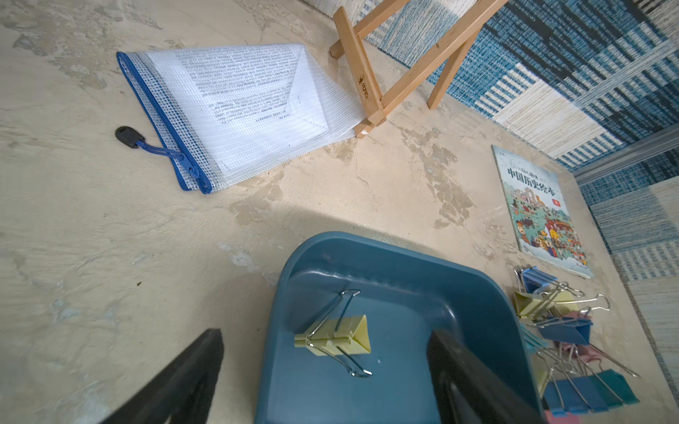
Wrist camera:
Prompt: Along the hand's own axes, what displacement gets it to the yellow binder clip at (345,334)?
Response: right: 1.2 cm, then down: 6.5 cm, then forward: 5.0 cm

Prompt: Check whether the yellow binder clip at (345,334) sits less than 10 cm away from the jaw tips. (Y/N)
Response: Y

